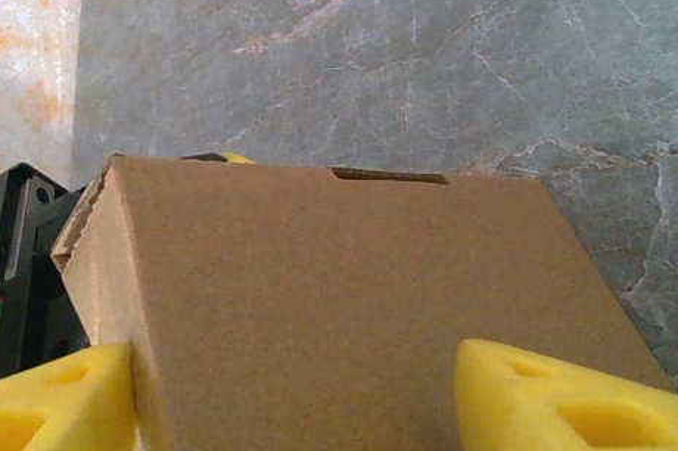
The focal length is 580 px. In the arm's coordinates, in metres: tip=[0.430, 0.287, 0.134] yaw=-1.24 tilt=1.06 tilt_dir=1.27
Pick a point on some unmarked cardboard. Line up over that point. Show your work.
Unmarked cardboard: at (296, 307)
Spot straight below the gripper: (300, 368)
Gap right in the picture ≈ -0.006 m
Gap up in the picture ≈ 0.008 m
Picture right, in the arm's axes = (cos(yaw), sin(yaw)) = (cos(-1.24), sin(-1.24)) = (0.325, -0.946)
Picture up, in the arm's axes = (-sin(yaw), cos(yaw)) = (0.946, 0.325)
Move = gap right * picture right + gap up * picture up = -0.006 * (0.325, -0.946) + 0.008 * (0.946, 0.325) = (0.006, 0.008) m
Goal = tip + move = (0.430, 0.287) + (0.006, 0.008) = (0.436, 0.295) m
Length of the move = sqrt(0.006^2 + 0.008^2) = 0.010 m
Lined up already (within 0.02 m)? 0.010 < 0.02, so yes
